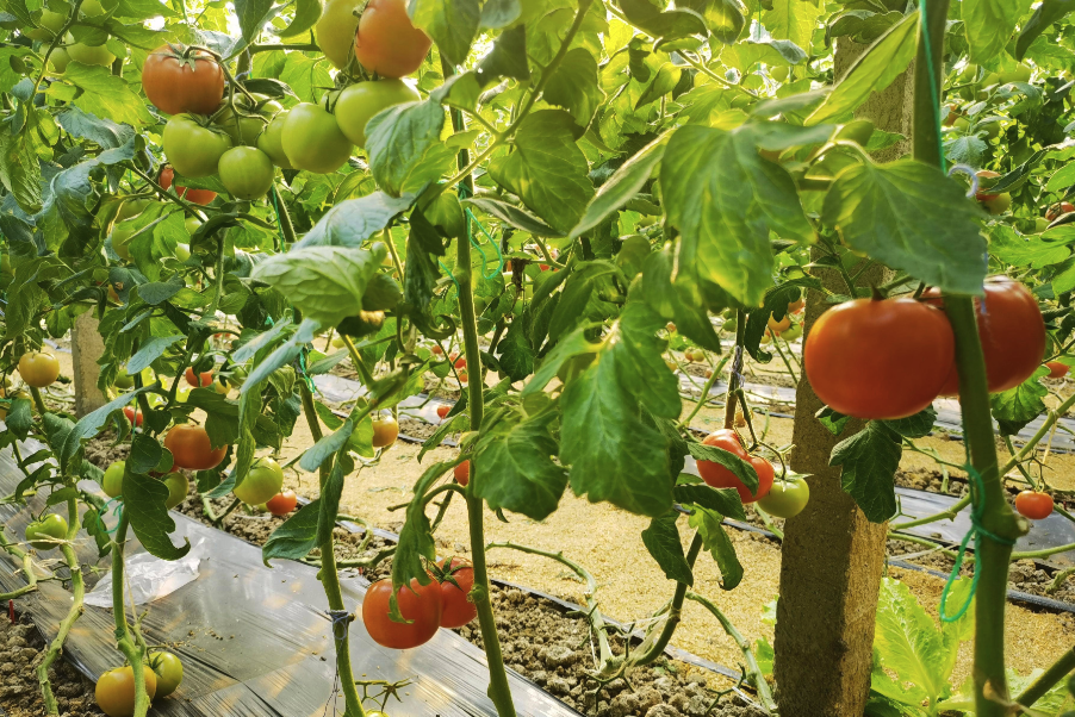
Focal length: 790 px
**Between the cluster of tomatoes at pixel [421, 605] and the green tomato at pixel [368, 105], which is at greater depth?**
The cluster of tomatoes, I'd say.

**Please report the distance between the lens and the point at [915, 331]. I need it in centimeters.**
Its depth is about 41.3 cm.

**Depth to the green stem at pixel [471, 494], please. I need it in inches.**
Looks like 23.1 in.

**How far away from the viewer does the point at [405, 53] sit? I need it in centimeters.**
54.4 cm or so.

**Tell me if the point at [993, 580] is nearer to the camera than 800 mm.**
yep

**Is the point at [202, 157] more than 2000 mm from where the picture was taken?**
nope

